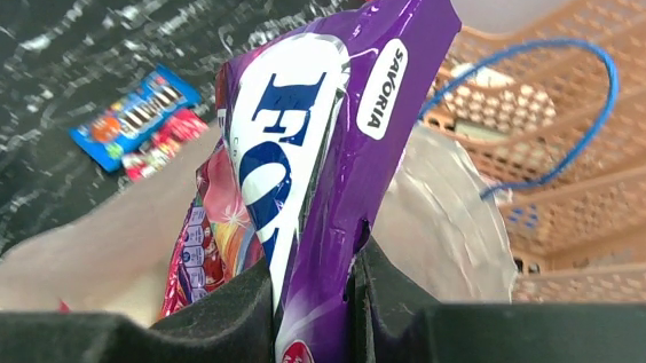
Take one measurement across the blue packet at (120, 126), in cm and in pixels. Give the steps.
True span: about 13.1 cm
Endpoints: (88, 153), (180, 78)
Span in the image = sqrt((180 - 88)^2 + (153 - 78)^2) = 119 px
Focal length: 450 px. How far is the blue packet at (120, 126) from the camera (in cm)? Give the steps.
Distance from the camera = focal length * true span / span in the image = 450 * 13.1 / 119 = 49.5 cm
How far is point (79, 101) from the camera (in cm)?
50.3
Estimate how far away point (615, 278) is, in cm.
36.3
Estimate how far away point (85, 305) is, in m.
0.36
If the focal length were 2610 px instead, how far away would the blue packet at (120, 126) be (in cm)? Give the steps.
Distance from the camera = focal length * true span / span in the image = 2610 * 13.1 / 119 = 287.3 cm
